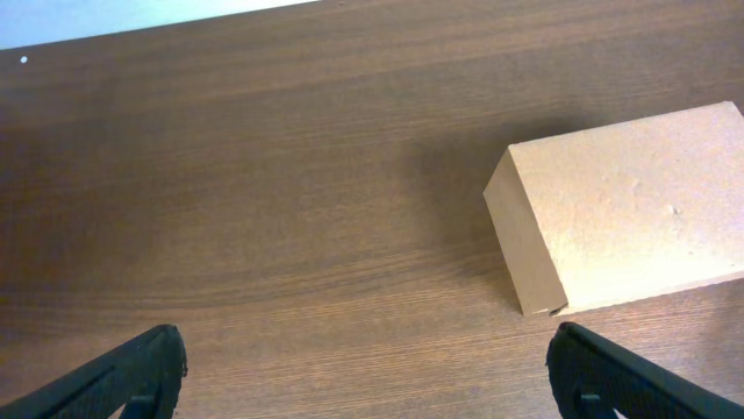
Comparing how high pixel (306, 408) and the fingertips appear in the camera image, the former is lower.
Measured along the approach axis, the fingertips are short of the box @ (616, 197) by 0.195 m.
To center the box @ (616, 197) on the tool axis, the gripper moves 0.190 m to the right and 0.046 m down.
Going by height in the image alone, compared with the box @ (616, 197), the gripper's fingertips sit lower.
